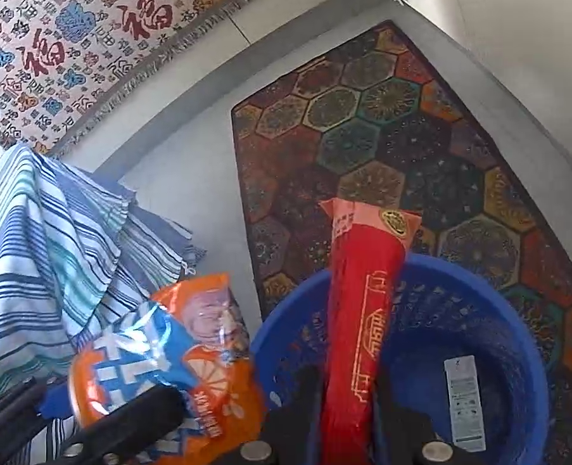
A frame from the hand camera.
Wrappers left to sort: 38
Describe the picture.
Black gripper fingers and a red packet are seen over a blue basket, with an orange and blue packet, a striped cloth and patterned rugs nearby.

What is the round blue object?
A plastic basket

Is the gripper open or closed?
The gripper in the middle looks closed around a red packet.

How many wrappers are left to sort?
38 wrappers

Which object lies further away from the lens, the red wrapper at column 360, row 315 or the spot at column 516, row 329?
the spot at column 516, row 329

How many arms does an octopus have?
Eight arms

